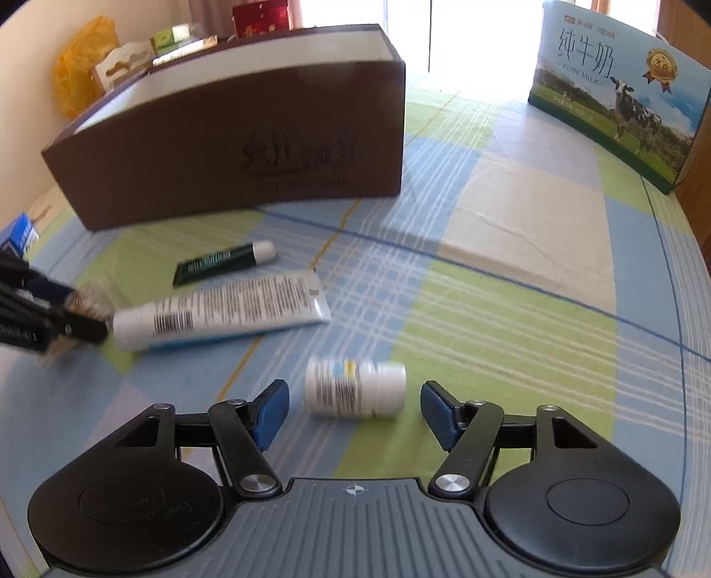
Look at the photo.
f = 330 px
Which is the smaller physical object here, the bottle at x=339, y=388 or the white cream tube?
the bottle
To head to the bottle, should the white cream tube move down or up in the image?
down
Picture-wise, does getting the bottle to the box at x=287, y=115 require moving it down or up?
up
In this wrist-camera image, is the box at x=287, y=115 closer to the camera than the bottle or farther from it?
farther
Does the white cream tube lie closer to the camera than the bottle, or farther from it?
farther
